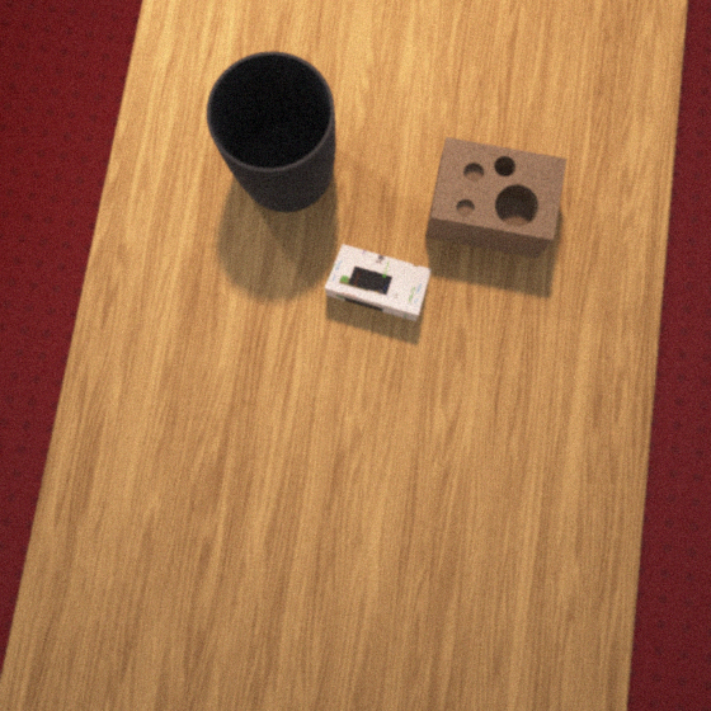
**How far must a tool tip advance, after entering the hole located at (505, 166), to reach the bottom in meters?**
0.023

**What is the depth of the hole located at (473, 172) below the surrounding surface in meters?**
0.008

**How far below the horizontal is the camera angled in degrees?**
82

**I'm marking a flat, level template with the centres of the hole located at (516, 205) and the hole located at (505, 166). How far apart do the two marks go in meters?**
0.037

